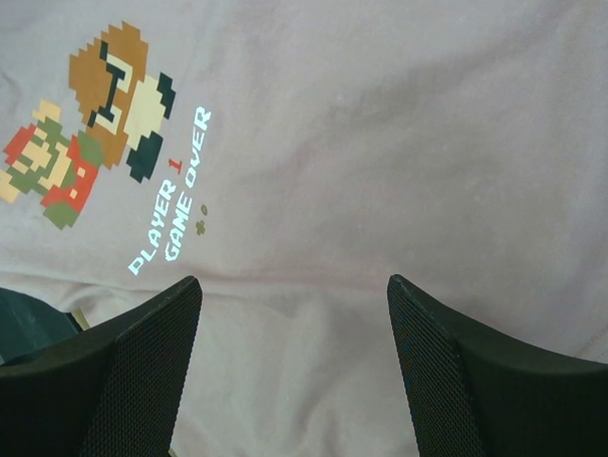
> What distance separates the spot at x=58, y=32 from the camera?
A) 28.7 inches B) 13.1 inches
B) 13.1 inches
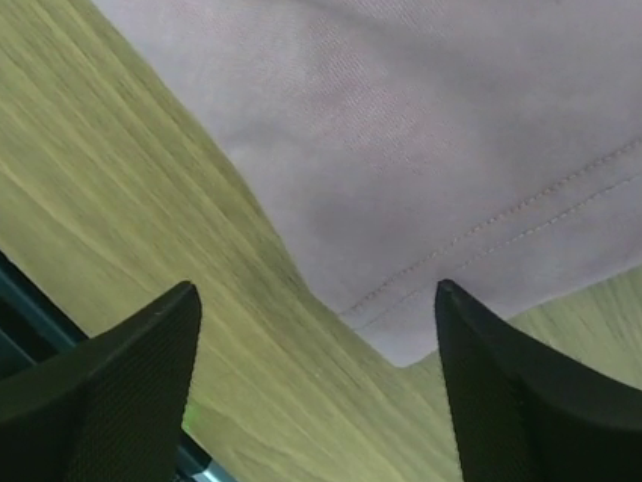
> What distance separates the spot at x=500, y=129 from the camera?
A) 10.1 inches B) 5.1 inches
B) 5.1 inches
